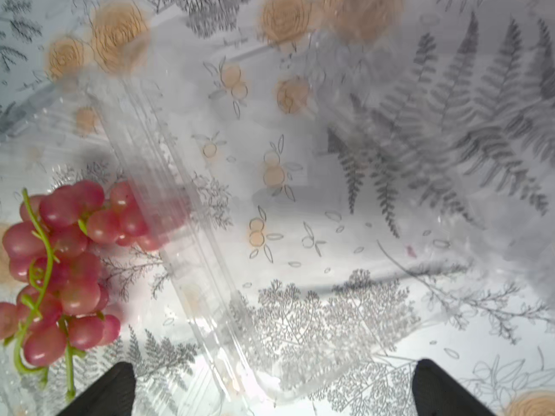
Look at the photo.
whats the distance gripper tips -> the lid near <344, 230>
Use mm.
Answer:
93
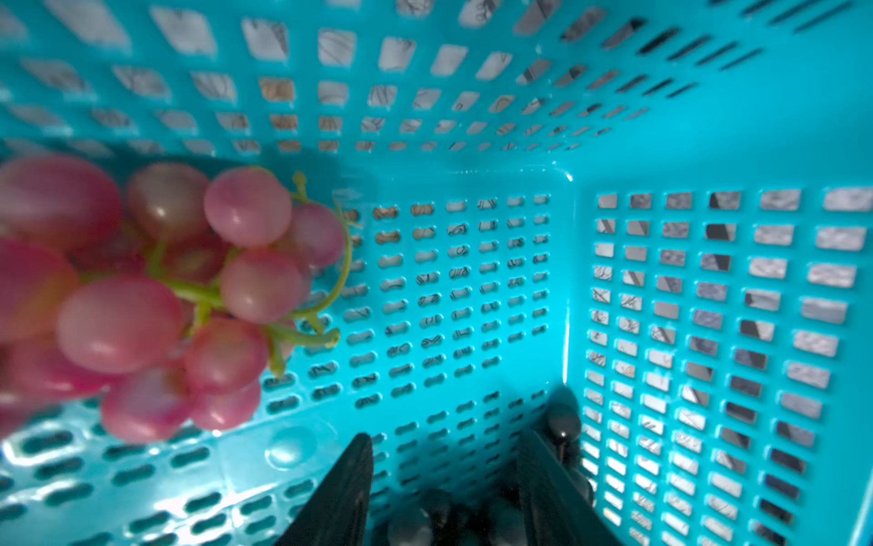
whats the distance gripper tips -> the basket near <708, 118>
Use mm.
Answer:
128
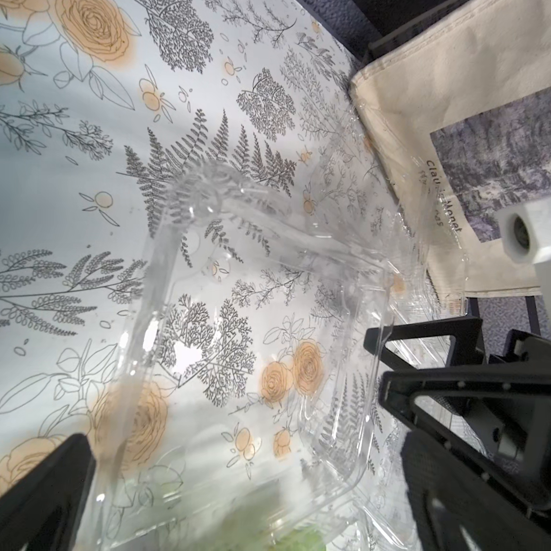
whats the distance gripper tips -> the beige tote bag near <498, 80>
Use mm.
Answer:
389
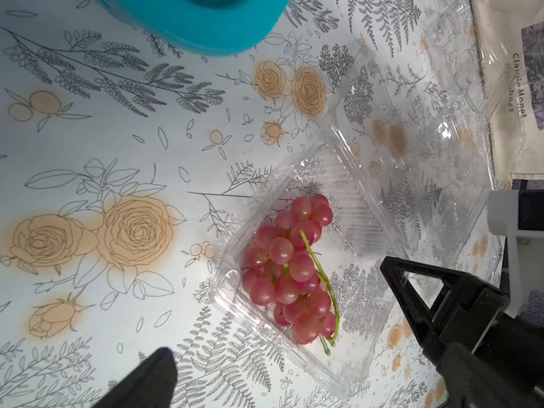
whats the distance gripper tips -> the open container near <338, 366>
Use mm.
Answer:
240
